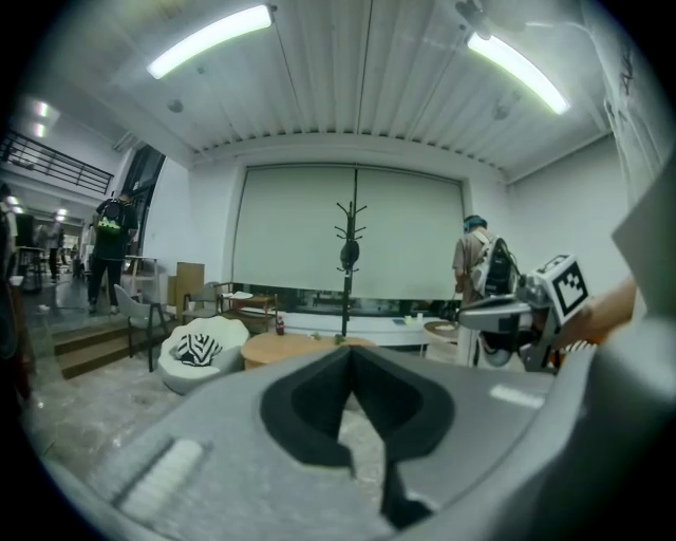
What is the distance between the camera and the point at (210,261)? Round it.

about 73 inches

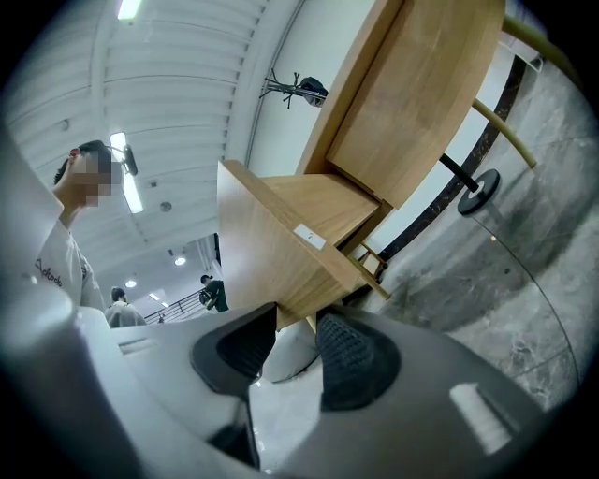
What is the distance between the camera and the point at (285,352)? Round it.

about 22 inches

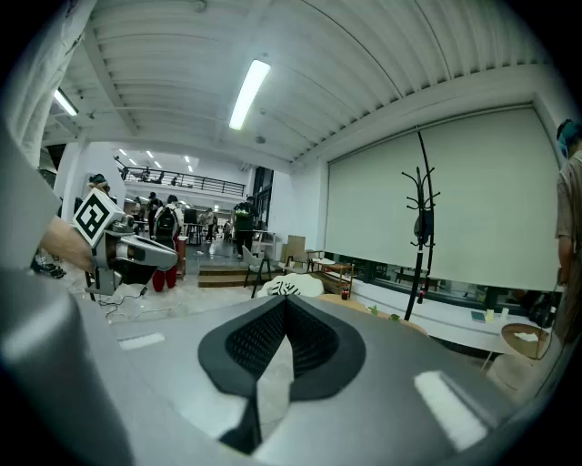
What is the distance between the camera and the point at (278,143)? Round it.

about 104 inches

